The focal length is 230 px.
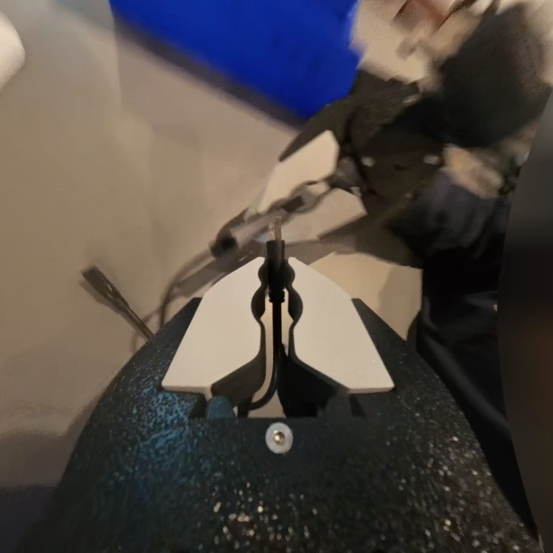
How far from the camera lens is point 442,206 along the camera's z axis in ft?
0.970

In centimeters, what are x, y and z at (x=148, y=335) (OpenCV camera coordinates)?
(-11.2, 5.2, 20.3)

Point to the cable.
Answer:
[277, 328]

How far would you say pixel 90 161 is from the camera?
0.222m

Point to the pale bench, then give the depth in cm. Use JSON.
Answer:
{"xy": [75, 209], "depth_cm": 20.8}

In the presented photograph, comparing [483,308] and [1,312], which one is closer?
[1,312]

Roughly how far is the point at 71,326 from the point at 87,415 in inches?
2.75

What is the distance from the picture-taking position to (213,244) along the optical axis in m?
0.244

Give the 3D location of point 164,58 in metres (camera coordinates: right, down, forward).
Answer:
(-0.135, -0.261, 0.278)

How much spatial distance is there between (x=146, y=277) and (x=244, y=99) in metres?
0.265

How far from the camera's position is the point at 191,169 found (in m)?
0.258

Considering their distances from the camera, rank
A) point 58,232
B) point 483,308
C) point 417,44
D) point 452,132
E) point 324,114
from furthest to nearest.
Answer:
point 417,44, point 483,308, point 58,232, point 324,114, point 452,132

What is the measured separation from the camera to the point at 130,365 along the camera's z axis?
0.068 meters

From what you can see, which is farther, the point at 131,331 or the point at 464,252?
the point at 464,252

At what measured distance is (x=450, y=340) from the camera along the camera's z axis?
0.894 ft

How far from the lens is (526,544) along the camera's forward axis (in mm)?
40

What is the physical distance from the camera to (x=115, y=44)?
259 millimetres

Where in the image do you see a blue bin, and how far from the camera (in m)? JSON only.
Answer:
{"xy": [233, 51], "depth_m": 0.273}

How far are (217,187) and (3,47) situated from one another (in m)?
0.221

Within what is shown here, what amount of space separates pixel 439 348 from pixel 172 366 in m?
0.315
